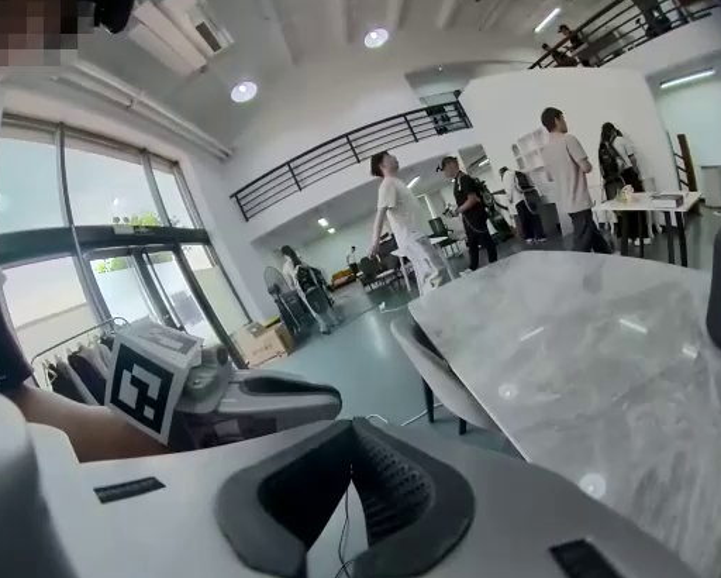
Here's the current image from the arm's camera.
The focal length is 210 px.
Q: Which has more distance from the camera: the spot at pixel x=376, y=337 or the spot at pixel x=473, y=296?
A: The spot at pixel x=376, y=337
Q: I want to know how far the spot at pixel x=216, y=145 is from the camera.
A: 3.78 m
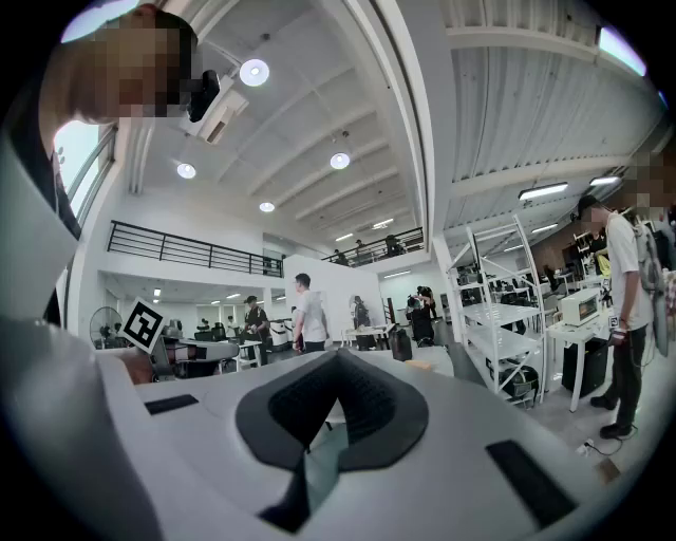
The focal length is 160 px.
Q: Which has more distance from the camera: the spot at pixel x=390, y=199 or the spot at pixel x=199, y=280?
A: The spot at pixel x=390, y=199
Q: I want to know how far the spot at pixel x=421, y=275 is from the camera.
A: 5.88 m
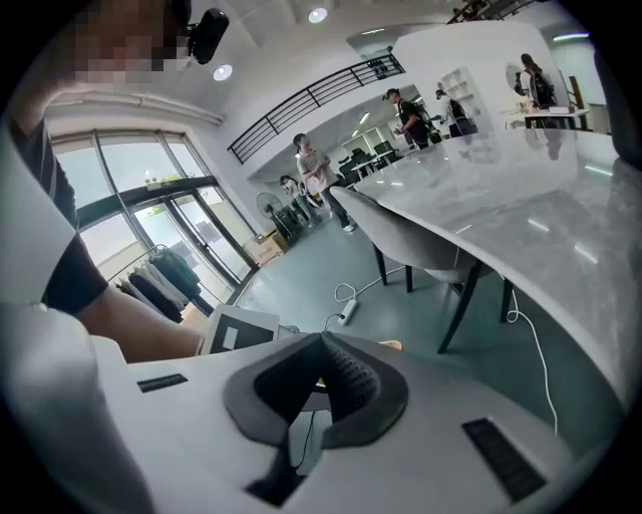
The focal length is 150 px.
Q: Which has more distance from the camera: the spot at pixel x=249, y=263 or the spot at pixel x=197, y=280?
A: The spot at pixel x=249, y=263
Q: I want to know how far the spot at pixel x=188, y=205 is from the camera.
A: 2.32 m
